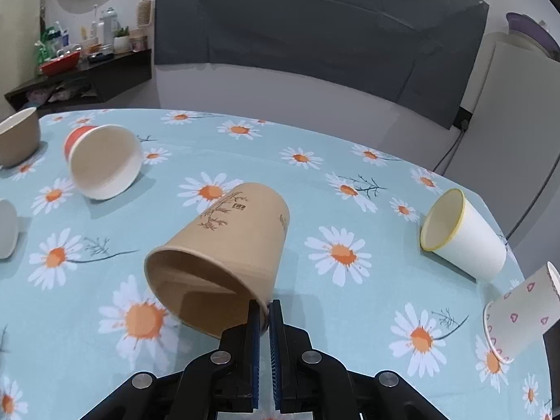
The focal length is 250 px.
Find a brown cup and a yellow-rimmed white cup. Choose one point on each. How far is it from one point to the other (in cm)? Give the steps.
Brown cup: pixel (221, 262), depth: about 9.7 cm
Yellow-rimmed white cup: pixel (454, 230), depth: about 17.3 cm
Gap across the image: about 18.8 cm
Depth gap = 17.3 - 9.7 = 7.6 cm
Total distance = sqrt(gap across the image^2 + depth gap^2) = sqrt(18.8^2 + 7.6^2) = 20.3 cm
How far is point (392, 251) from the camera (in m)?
0.217
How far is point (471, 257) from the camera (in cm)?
18.1
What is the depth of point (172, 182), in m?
0.239
